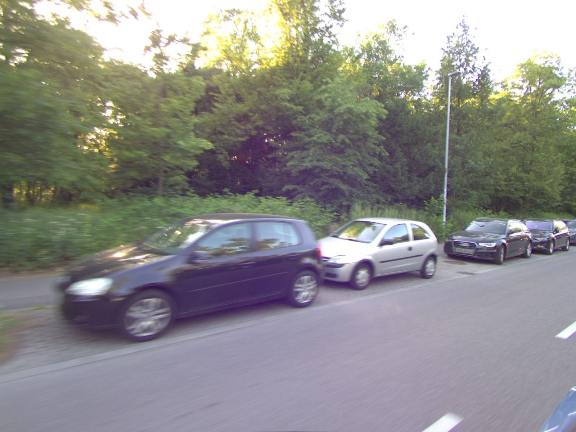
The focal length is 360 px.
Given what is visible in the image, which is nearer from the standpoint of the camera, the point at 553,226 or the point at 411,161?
the point at 553,226

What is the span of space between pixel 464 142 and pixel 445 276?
19.4 metres

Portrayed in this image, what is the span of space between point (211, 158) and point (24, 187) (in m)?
21.1

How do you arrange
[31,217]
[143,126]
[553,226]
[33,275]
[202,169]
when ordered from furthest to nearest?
[202,169], [553,226], [143,126], [31,217], [33,275]

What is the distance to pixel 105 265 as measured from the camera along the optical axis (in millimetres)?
4523

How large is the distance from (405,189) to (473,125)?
459 inches

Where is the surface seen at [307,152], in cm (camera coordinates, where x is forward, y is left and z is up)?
(1660, -93, 287)

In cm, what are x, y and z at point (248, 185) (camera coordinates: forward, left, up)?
(2671, 295, 216)

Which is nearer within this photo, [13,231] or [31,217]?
[13,231]

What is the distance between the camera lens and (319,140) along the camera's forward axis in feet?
51.2

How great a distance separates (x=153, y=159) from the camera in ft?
42.3

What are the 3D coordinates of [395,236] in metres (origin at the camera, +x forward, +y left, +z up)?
(8.81, -2.68, -0.49)

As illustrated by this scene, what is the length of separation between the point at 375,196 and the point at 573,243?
12556 millimetres

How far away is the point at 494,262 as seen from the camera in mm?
11844

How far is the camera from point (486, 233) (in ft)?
39.8

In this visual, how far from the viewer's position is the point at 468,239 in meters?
11.9

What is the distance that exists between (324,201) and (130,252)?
12.2m

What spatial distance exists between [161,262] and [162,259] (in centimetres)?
8

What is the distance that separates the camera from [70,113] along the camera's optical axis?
7.88 metres

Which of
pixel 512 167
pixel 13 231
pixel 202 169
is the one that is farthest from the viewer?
pixel 512 167

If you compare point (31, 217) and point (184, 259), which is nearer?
point (184, 259)

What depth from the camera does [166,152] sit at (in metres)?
11.9

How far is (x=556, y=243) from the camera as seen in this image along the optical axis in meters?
15.3
